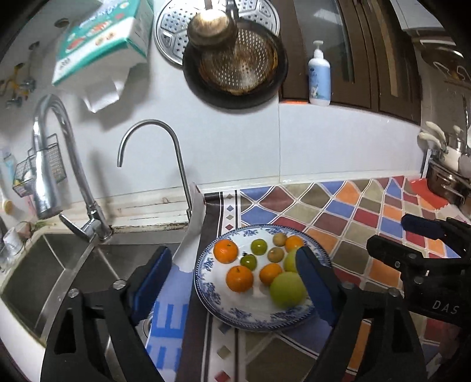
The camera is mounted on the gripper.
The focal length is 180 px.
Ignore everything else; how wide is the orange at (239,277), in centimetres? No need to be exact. 4 centimetres
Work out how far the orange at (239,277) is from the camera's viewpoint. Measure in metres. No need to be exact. 0.23 metres
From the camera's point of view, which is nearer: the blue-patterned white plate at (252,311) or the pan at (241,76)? the blue-patterned white plate
